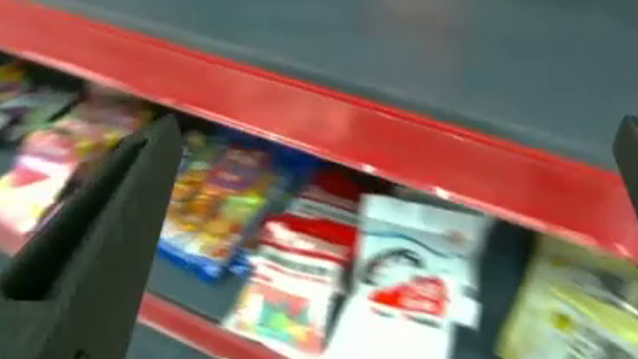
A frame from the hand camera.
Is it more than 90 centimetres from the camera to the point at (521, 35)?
No
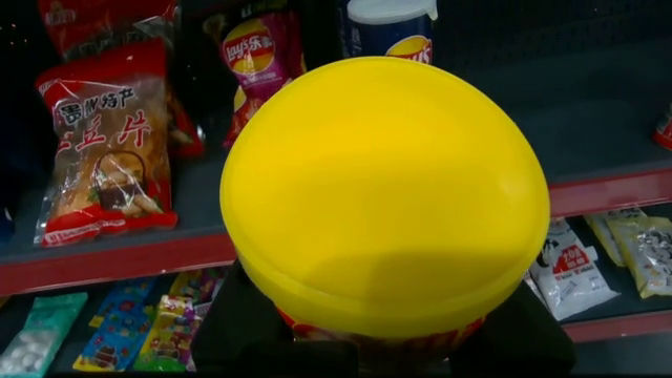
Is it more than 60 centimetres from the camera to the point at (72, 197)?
No
